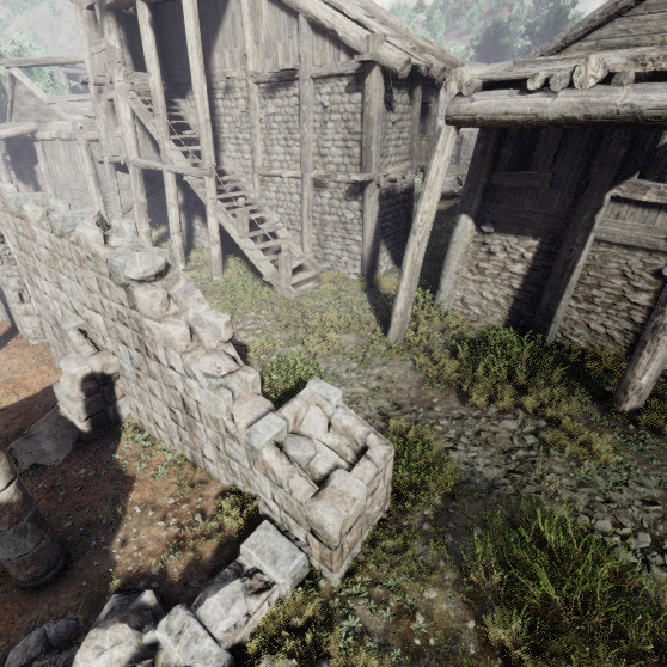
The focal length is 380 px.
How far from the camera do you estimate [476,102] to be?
7.17 metres

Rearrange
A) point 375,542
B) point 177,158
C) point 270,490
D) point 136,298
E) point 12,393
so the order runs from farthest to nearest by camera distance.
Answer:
point 177,158 > point 12,393 > point 136,298 > point 375,542 > point 270,490

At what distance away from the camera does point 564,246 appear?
8.46 m

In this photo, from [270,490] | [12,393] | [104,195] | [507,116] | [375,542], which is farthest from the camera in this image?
[104,195]

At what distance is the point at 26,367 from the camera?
990 centimetres

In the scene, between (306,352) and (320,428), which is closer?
(320,428)

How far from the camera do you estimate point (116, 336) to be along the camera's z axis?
661 cm

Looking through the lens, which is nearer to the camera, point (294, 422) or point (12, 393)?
point (294, 422)

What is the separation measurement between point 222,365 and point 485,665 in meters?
4.36

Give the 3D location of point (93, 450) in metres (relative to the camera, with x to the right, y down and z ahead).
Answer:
(-4.66, 2.27, 7.19)

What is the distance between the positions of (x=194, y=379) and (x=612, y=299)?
335 inches

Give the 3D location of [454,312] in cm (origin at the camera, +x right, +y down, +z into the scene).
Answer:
(323, -55, 1045)

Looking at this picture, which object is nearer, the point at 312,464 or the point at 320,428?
the point at 312,464

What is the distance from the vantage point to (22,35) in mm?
26683

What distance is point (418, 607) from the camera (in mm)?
4236

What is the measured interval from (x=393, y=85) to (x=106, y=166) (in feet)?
41.3

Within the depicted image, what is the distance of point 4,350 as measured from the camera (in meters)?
10.8

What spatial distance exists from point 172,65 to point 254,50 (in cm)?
455

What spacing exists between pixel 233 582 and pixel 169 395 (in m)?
3.17

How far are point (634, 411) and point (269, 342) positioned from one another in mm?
7729

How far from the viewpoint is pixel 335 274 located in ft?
45.0

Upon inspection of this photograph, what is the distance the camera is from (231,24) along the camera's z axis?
12.7 meters

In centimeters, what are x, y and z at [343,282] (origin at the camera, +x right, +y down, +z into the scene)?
(32, -177, 1342)
